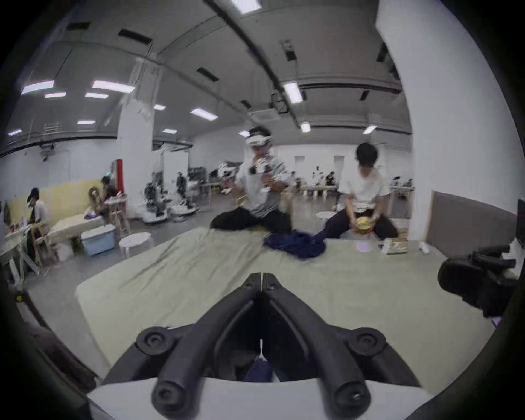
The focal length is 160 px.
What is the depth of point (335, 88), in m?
5.426
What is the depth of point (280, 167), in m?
1.358
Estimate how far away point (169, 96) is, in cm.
525.0
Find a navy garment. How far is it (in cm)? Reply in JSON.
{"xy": [303, 245], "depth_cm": 78.7}
